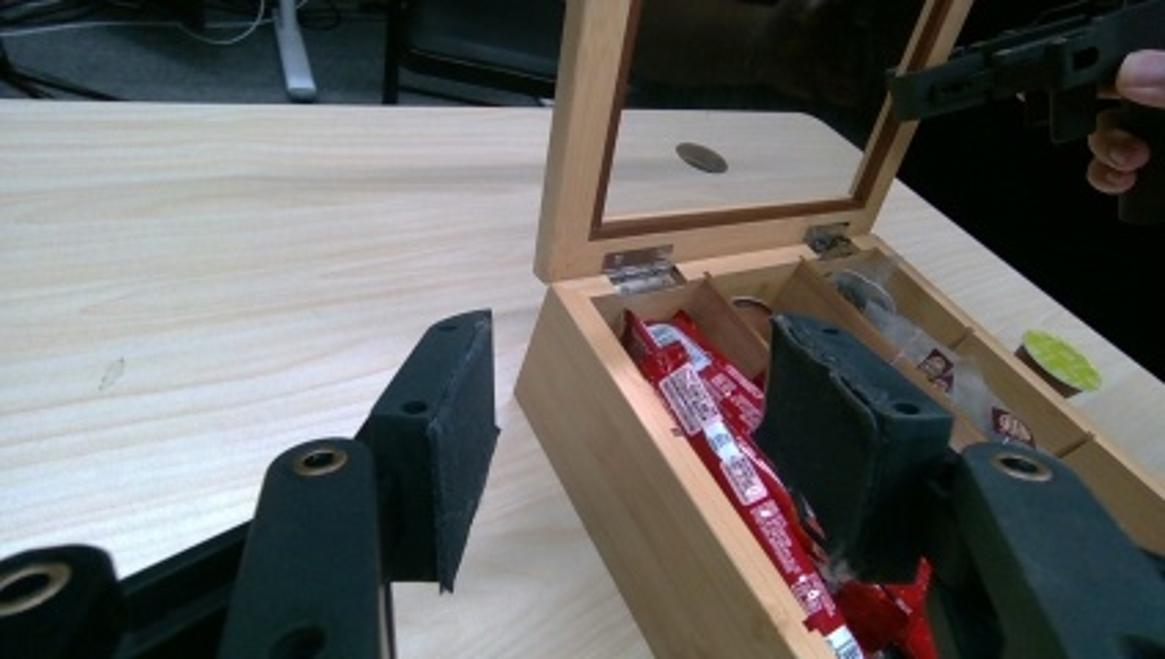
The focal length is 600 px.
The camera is 231 mm above the table.
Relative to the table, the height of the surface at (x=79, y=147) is 0 mm.
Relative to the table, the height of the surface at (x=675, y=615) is 29 mm.
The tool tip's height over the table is 151 mm.
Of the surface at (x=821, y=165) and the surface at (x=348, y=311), the surface at (x=348, y=311) is lower.
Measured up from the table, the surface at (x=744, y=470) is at 74 mm.
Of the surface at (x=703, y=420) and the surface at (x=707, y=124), the surface at (x=707, y=124) is higher.
